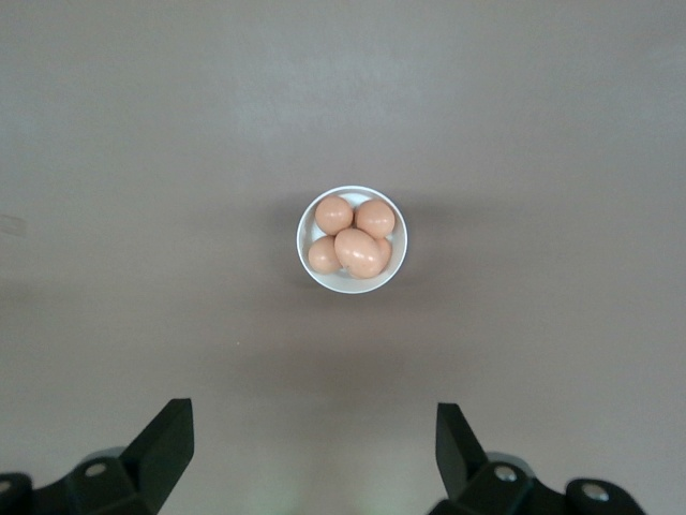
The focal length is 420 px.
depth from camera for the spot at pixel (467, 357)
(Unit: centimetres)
53.1 cm.
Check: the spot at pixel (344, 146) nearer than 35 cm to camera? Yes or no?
No.
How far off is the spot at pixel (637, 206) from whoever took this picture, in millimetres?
476 mm.
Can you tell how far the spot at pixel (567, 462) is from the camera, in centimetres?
57.6 cm.
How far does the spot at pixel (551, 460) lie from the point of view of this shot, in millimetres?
575 mm.
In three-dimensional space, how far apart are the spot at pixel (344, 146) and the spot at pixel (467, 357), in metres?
0.305 m.
